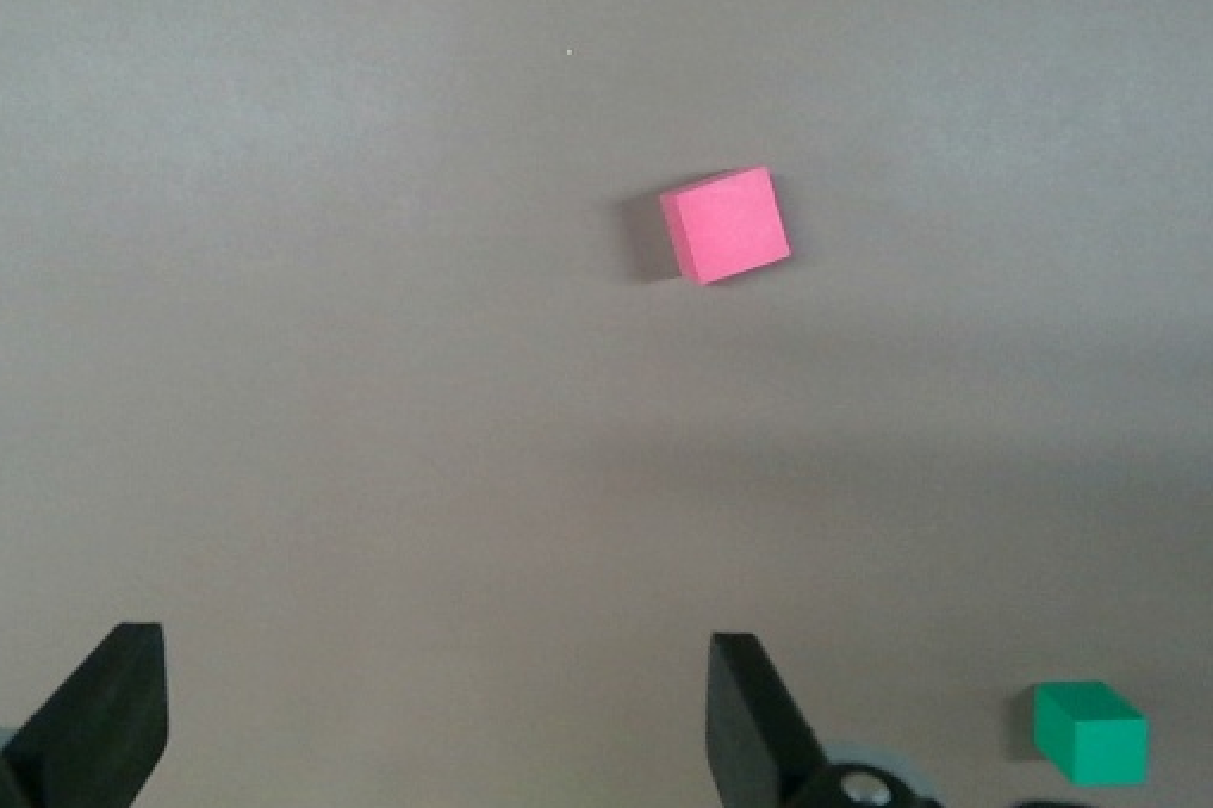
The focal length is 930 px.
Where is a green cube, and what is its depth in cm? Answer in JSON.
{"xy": [1090, 730], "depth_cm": 63.6}
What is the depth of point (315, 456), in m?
0.662
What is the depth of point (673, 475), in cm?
66.0
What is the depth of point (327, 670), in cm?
68.6
